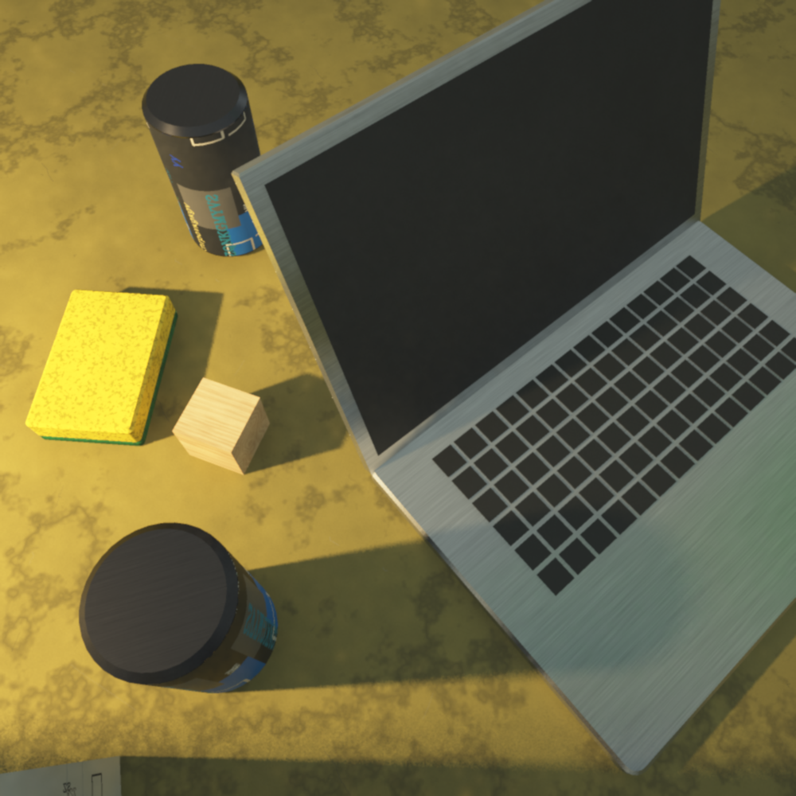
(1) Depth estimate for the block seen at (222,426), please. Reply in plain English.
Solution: Looking through the camera, the block seen at (222,426) is about 392 mm away.
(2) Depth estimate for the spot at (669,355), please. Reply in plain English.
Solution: Looking through the camera, the spot at (669,355) is about 451 mm away.
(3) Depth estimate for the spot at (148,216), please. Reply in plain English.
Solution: Looking through the camera, the spot at (148,216) is about 515 mm away.
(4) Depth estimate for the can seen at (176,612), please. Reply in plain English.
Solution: Looking through the camera, the can seen at (176,612) is about 265 mm away.
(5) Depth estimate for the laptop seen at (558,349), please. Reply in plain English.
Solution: Looking through the camera, the laptop seen at (558,349) is about 453 mm away.
